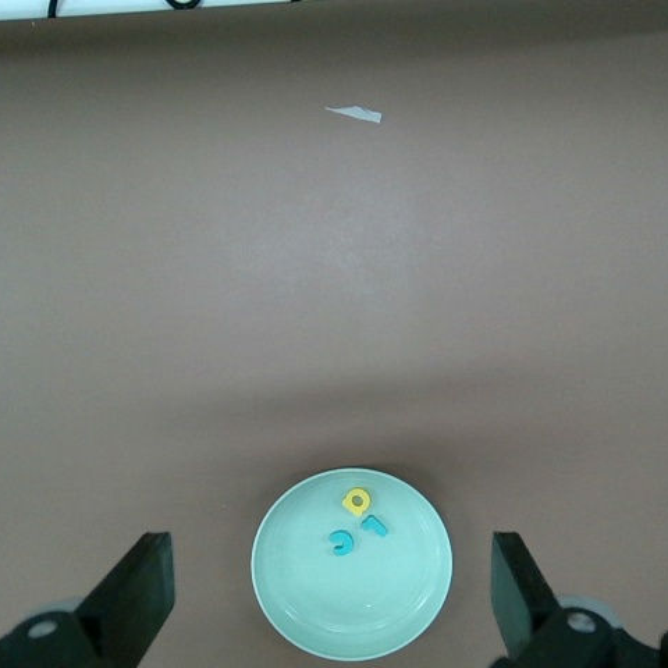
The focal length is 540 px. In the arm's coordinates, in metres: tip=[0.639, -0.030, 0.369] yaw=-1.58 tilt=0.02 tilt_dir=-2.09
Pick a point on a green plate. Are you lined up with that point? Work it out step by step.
Green plate: at (352, 569)
Where the gripper would land: (350, 365)
Error right in the picture ~ -0.002 m
Error up in the picture ~ -0.210 m
Picture right, in the arm's axes = (cos(yaw), sin(yaw)) = (cos(-1.58), sin(-1.58)) = (-0.009, -1.000)
Picture up, in the arm's axes = (-sin(yaw), cos(yaw)) = (1.000, -0.009)
Move = error right * picture right + error up * picture up = -0.002 * (-0.009, -1.000) + (-0.210) * (1.000, -0.009) = (-0.210, 0.004) m
Target = tip + move = (0.639, -0.030) + (-0.210, 0.004) = (0.429, -0.026) m
Length of the move = sqrt((-0.210)**2 + 0.004**2) = 0.210 m
Lined up (within 0.02 m)? 0.210 >= 0.02, so no
